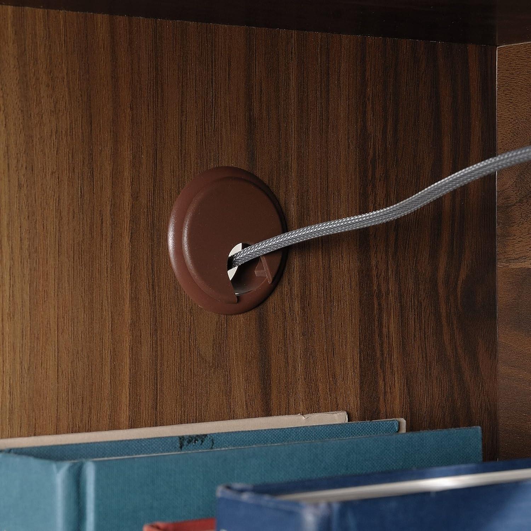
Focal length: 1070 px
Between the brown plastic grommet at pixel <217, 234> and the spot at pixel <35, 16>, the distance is 11.6 cm.
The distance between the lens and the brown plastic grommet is 45.8 cm.
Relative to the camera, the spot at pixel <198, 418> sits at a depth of 45.7 cm.
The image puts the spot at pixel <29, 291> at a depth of 43.1 cm.
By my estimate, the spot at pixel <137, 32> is 45.2 cm from the camera.
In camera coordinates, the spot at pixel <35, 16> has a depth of 43.4 cm.
